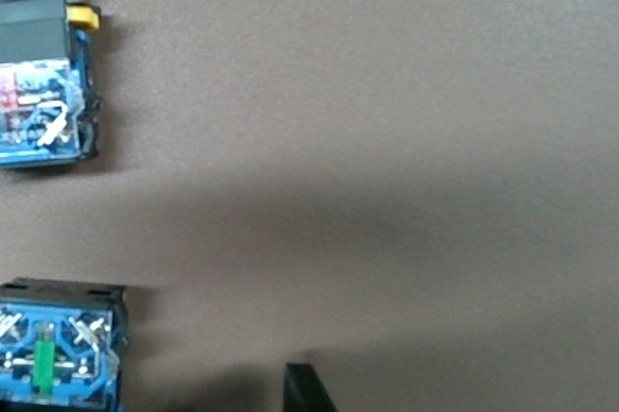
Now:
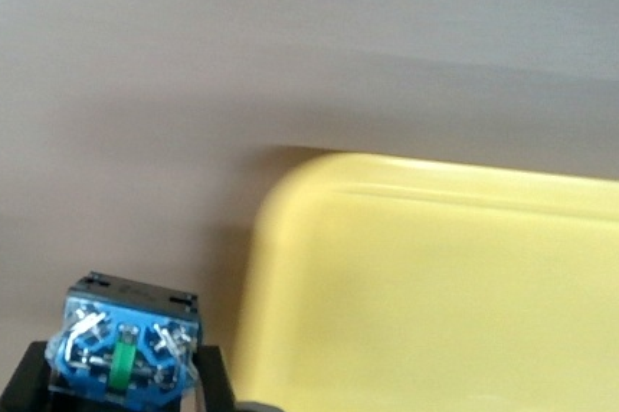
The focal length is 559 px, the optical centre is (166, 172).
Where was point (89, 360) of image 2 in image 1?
moved
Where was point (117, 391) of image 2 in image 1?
moved
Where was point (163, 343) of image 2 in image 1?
moved
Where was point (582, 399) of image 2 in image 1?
out of view
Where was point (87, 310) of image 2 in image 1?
moved
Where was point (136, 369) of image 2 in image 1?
moved
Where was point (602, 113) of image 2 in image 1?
out of view
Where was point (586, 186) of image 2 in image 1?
out of view
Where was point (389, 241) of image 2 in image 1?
out of view
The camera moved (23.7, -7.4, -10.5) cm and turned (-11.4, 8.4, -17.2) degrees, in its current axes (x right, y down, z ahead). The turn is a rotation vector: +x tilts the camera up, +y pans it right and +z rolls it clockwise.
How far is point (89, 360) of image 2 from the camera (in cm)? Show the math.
Match in image 1: it moved, so can't triangulate
Estimated depth: about 13.5 cm
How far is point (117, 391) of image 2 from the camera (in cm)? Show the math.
Match in image 1: it moved, so can't triangulate
Estimated depth: about 13.3 cm
